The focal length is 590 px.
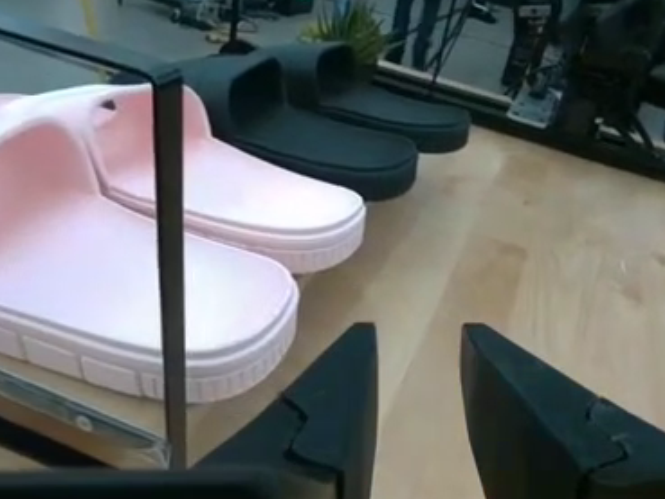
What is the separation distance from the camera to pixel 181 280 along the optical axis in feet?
0.593

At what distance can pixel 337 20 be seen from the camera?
0.658 metres

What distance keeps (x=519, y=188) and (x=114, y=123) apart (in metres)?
0.400

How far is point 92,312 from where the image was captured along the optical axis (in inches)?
8.96

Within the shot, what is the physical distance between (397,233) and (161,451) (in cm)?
27.6

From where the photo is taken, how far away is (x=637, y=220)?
55.5 centimetres

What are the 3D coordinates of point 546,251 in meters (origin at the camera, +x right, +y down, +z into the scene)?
(0.179, 0.002, 0.473)

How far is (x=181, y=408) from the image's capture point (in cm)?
21.6

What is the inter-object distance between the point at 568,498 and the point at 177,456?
0.197m

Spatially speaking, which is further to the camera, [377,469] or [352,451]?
[377,469]

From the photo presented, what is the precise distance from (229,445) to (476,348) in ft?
0.148

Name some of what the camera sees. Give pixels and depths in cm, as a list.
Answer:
- upright bar [168,265]: 17.4 cm
- pink slides [62,231]: 26.7 cm

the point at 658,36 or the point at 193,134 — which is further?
the point at 658,36

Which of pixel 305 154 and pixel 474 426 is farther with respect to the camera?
pixel 305 154

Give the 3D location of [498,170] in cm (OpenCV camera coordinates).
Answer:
(17.8, -8.4, 61.2)

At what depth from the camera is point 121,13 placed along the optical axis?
359.4 centimetres

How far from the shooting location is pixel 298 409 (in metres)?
0.072

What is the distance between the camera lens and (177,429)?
222 mm
